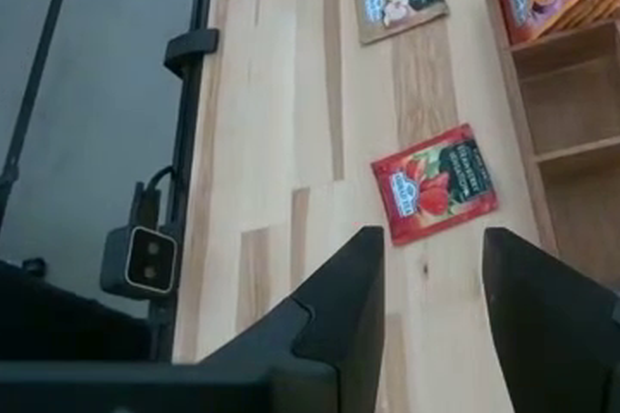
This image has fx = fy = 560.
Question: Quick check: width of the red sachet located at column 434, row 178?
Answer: 7.1 cm.

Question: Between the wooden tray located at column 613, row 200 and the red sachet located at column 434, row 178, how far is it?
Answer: 11.4 cm.

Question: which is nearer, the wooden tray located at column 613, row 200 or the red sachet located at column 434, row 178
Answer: The wooden tray.

